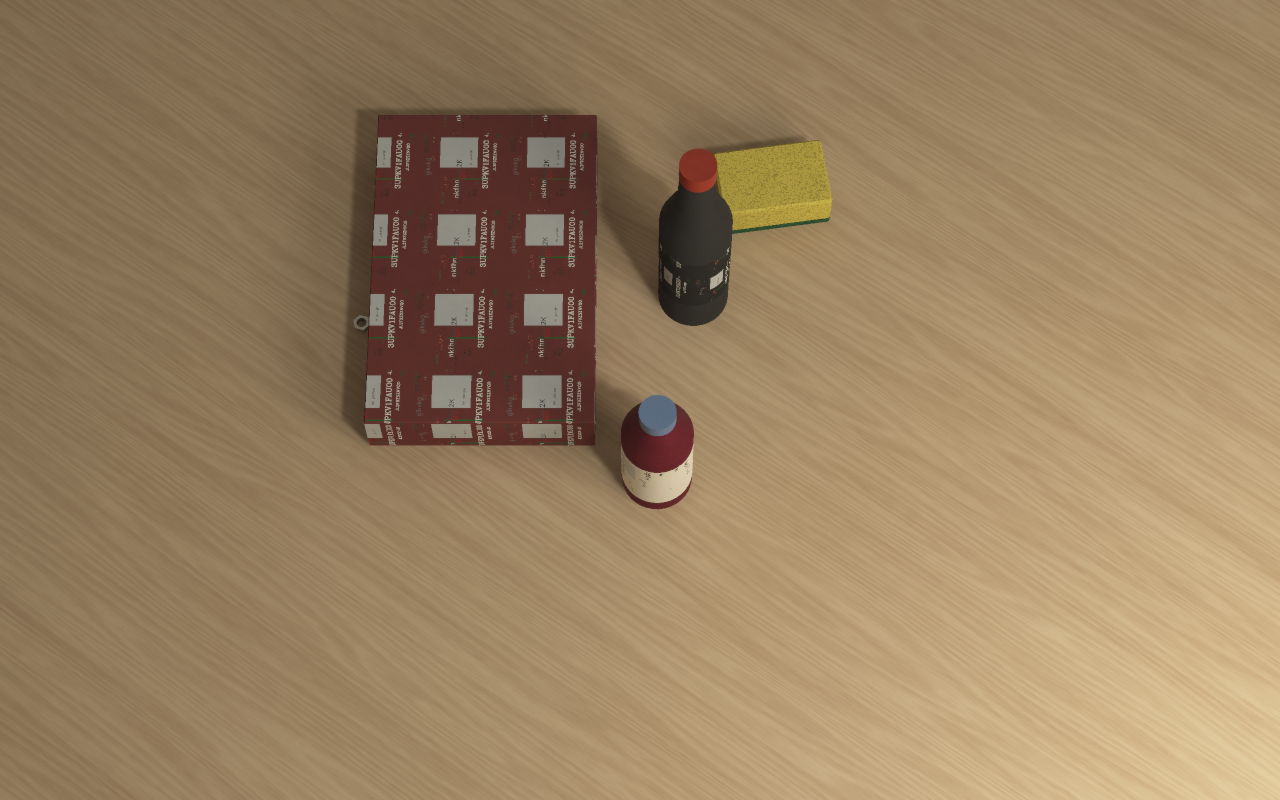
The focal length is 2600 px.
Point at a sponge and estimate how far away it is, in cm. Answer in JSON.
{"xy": [775, 186], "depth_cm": 223.4}
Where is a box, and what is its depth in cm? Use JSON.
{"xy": [483, 281], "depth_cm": 218.5}
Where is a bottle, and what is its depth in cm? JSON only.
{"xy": [695, 244], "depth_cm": 209.1}
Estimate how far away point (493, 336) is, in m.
2.165
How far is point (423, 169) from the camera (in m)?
2.228
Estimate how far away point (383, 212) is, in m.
2.212
